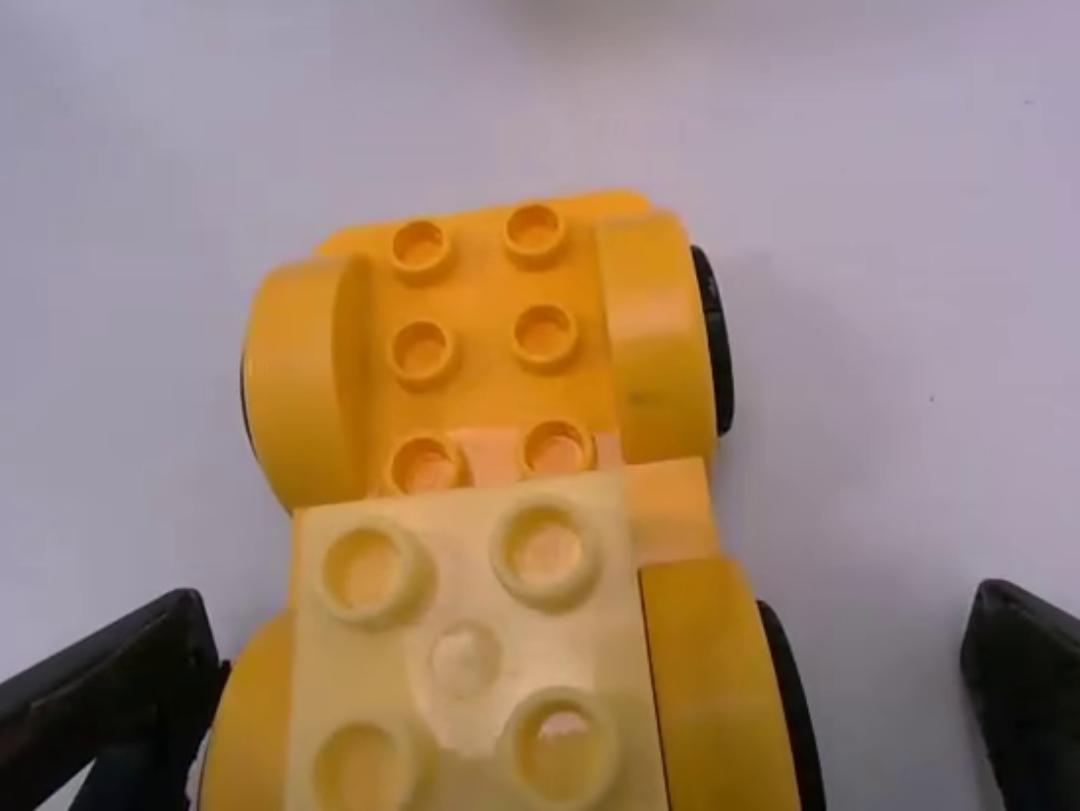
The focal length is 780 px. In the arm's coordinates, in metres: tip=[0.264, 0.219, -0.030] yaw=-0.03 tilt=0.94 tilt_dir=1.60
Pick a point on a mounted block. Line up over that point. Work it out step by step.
Mounted block: at (463, 656)
Spot straight below the gripper: (590, 630)
Error right in the image ≈ -0.009 m
Error up in the image ≈ -0.006 m
Image right, in the arm's axes = (cos(yaw), sin(yaw)) = (cos(-0.03), sin(-0.03)) = (1.000, -0.030)
Image up, in the arm's axes = (-sin(yaw), cos(yaw)) = (0.030, 1.000)
Move = error right × image right + error up × image up = -0.009 × (1.000, -0.030) + (-0.006) × (0.030, 1.000) = (-0.009, -0.006) m
Goal = tip + move = (0.264, 0.219) + (-0.009, -0.006) = (0.255, 0.213) m
Distance to move = √((-0.009)² + (-0.006)²) = 0.011 m
Lined up to begin with (within 0.02 m)? 0.011 < 0.02, so yes
